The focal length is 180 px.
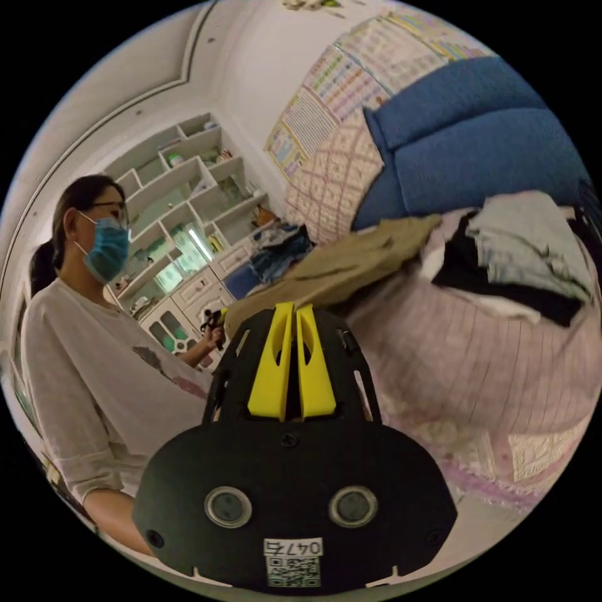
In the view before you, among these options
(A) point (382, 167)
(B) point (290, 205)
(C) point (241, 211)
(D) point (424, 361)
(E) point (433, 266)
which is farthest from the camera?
(C) point (241, 211)

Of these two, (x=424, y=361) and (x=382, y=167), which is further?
(x=382, y=167)

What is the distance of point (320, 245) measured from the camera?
5.993 ft

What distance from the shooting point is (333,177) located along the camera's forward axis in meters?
1.246

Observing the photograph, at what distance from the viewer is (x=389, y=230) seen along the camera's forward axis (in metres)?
0.945

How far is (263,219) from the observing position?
291.6cm

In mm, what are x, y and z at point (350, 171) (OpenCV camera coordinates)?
(366, -1042, 1093)

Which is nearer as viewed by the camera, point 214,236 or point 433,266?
point 433,266

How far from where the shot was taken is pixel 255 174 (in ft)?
8.758

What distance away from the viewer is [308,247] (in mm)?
1846

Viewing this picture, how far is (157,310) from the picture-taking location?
222.3cm

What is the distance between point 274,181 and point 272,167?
0.273 m

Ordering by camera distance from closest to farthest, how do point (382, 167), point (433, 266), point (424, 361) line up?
1. point (424, 361)
2. point (433, 266)
3. point (382, 167)

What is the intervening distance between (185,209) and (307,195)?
2.170 m

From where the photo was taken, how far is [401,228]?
0.856 meters

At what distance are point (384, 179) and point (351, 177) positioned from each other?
26.9 cm

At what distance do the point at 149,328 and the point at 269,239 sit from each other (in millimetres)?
2408

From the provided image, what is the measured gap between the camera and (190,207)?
87.59 inches

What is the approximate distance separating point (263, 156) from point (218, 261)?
79.66 inches

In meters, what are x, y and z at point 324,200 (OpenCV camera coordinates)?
(0.198, -0.981, 1.452)

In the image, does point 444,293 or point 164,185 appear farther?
point 164,185

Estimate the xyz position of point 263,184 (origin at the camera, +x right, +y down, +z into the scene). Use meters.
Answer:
(-0.711, -2.229, 2.719)

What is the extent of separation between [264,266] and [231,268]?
3.404ft
